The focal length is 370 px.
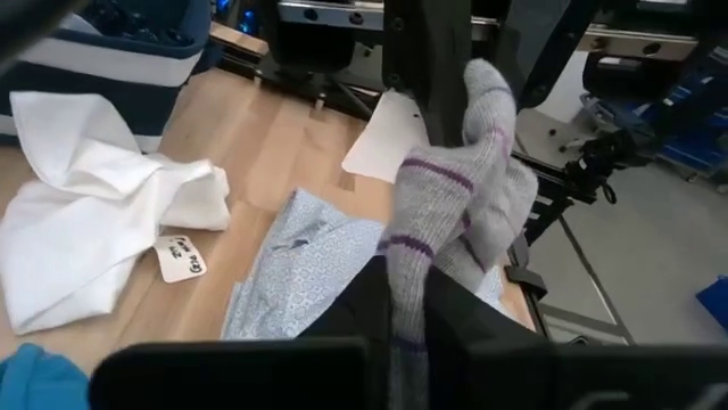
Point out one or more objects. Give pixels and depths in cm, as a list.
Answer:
- sock (400, 273): 8.7 cm

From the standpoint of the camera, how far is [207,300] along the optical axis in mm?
305

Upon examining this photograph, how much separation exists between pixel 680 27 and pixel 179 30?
0.534 m

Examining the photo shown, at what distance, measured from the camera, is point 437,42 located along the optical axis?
0.410 feet

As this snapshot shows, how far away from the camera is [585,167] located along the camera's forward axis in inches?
28.68

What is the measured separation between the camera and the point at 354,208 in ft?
1.523

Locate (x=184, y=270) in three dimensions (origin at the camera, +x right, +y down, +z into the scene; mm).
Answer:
(-156, 53, 315)

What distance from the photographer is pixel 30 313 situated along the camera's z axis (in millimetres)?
244

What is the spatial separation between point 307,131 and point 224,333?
34.8 centimetres

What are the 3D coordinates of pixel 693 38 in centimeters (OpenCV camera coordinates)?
(13.0, -6.8, 14.5)

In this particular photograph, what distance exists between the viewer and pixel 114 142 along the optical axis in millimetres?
337

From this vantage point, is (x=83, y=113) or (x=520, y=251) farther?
(x=520, y=251)

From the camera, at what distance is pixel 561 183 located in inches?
28.63

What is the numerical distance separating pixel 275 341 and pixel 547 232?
2605 millimetres

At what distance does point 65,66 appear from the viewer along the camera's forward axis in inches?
11.49

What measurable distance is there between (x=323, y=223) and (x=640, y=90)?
283 millimetres

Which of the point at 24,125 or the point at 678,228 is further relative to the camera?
the point at 678,228

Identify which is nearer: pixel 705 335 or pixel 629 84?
pixel 629 84
